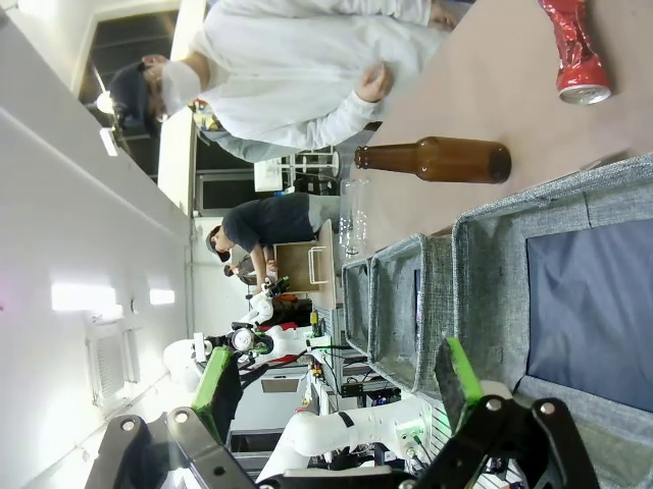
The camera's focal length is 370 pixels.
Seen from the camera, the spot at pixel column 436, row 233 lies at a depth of 62.3 centimeters.
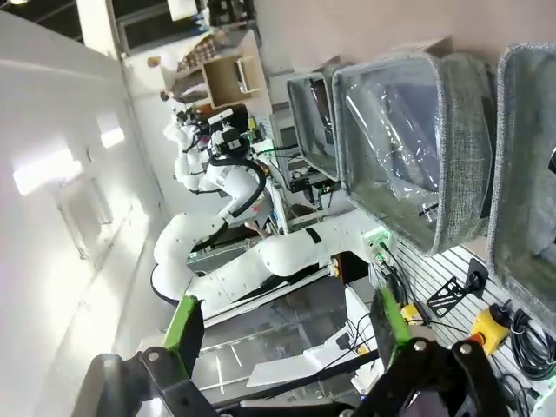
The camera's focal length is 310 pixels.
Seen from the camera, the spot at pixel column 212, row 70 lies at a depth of 235.0 centimeters.
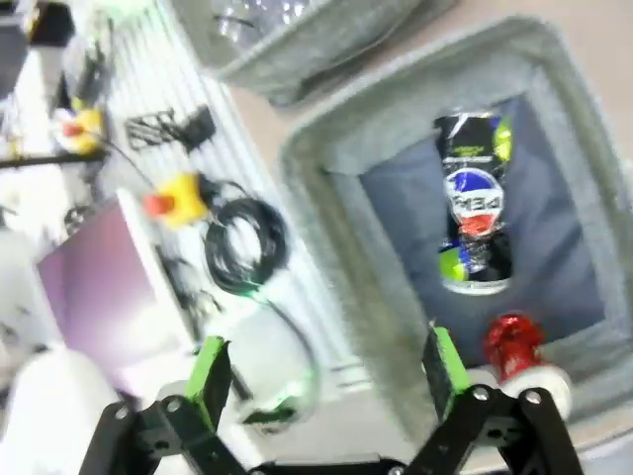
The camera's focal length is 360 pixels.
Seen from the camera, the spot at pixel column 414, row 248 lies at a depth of 30.2 centimeters.
